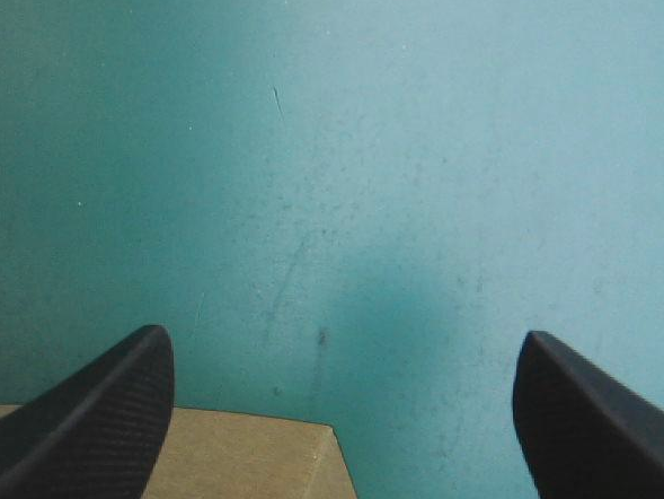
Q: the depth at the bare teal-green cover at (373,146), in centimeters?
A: 31.4 centimeters from the camera.
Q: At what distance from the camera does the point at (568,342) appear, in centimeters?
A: Approximately 29.8 centimeters.
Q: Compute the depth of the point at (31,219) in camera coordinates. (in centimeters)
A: About 33.1 centimeters.
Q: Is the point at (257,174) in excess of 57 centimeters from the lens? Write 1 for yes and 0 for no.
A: 0
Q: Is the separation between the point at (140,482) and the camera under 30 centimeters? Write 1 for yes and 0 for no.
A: 1
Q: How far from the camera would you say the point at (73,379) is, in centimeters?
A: Maybe 9.5 centimeters.
